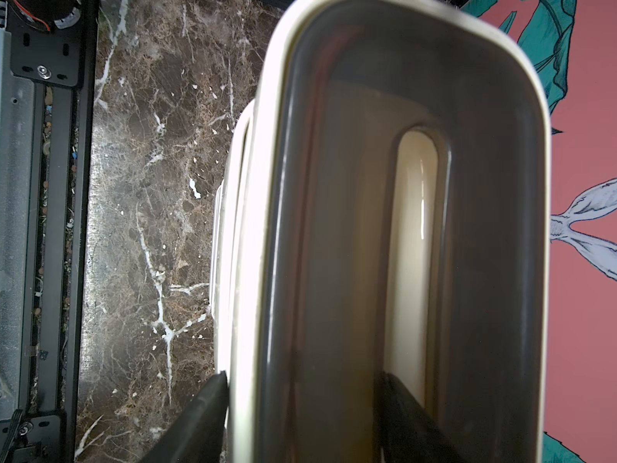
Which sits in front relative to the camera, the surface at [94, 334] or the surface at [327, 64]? the surface at [327, 64]
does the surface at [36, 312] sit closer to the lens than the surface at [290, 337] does no
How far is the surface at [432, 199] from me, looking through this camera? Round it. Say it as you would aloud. ten centimetres
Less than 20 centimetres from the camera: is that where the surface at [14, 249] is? no
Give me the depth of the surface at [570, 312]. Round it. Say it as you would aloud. forty-four centimetres
